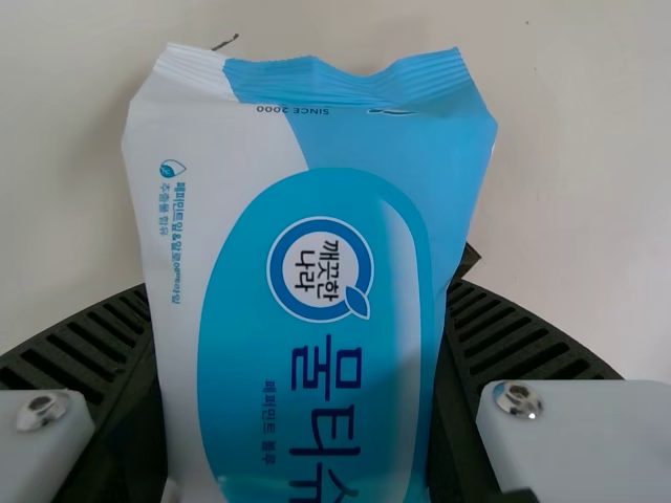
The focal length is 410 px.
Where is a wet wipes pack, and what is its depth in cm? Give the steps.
Location: (304, 189)
Opposite edges: (145, 273), (450, 278)
Apparent size = √((450 − 145)² + (278 − 273)²) = 305 px
Actual size ≈ 6.1 cm
Distance from the camera = focal length × actual size ÷ apparent size = 410 × 6.1 ÷ 305 = 8.2 cm
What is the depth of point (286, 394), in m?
0.08
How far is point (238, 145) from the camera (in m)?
0.08
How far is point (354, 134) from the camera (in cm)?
7.9
